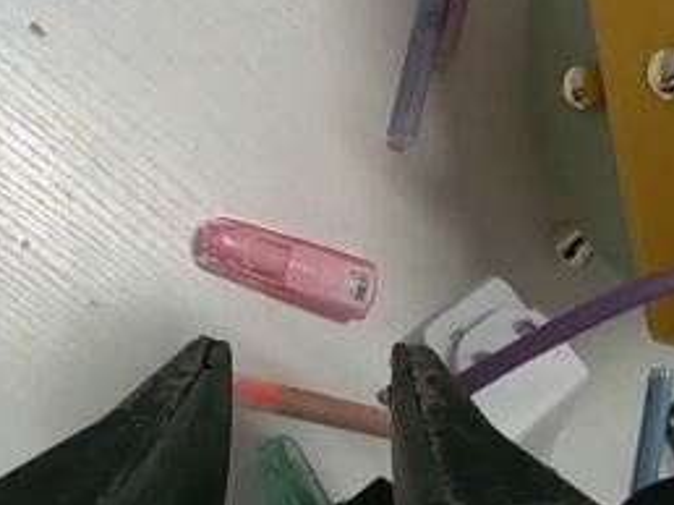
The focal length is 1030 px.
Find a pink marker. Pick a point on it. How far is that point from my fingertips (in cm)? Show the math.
Where the fingertips would meet: pixel (309, 364), depth ~ 14.9 cm
Pink marker: pixel (322, 278), depth ~ 44.0 cm
Forward = object depth - fingertip depth = 44.0 - 14.9 = 29.1 cm
Right of the fingertips ~ -0.5 cm
Down from the fingertips ~ -0.4 cm
Distance = sqrt(forward**2 + right**2 + down**2) = sqrt(29.1**2 + (-0.5)**2 + (-0.4)**2) = 29.1 cm
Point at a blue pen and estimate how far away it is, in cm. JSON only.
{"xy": [659, 388], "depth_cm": 58.3}
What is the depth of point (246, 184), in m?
0.43
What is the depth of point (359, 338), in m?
0.46
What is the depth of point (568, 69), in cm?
48.0
